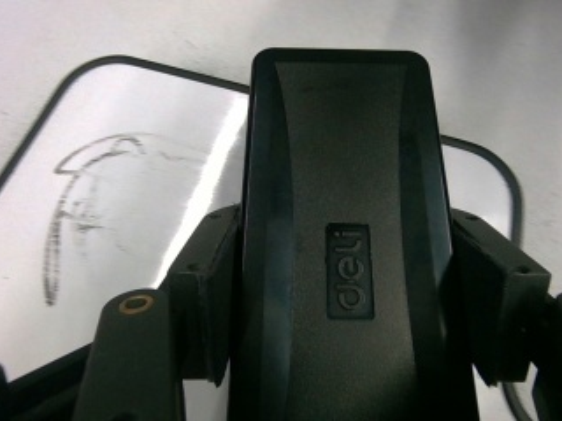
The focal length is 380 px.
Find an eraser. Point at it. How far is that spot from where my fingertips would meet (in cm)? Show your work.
Where the fingertips would meet: at (338, 236), depth ≈ 11.4 cm
Eraser: at (341, 237), depth ≈ 7.8 cm
Ahead = object depth − fingertip depth = 7.8 − 11.4 = -3.6 cm
Right of the fingertips ≈ -0.2 cm
Down from the fingertips ≈ -0.2 cm
Total distance = √(ahead² + right² + down²) = √((-3.6)² + (-0.2)² + (-0.2)²) = 3.6 cm
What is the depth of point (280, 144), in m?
0.086
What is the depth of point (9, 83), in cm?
14.1
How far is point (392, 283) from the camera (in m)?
0.075
